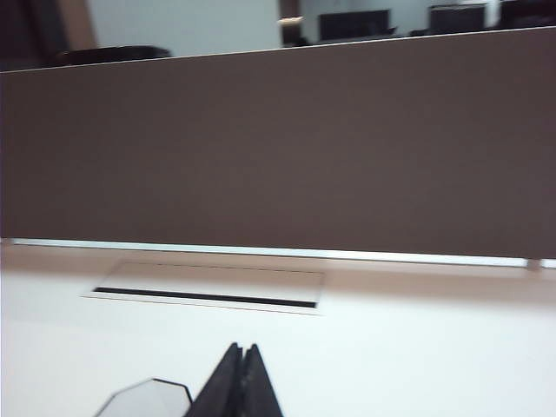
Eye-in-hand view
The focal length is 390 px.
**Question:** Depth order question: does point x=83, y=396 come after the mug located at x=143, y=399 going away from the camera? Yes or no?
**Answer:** yes

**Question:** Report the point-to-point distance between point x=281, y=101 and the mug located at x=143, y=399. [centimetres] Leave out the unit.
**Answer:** 41.4

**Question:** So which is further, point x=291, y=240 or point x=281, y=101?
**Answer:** point x=291, y=240

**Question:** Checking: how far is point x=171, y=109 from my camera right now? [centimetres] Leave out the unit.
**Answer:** 62.2

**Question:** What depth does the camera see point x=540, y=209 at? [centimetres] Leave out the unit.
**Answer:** 56.0

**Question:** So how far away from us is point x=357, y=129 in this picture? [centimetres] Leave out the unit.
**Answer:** 56.8

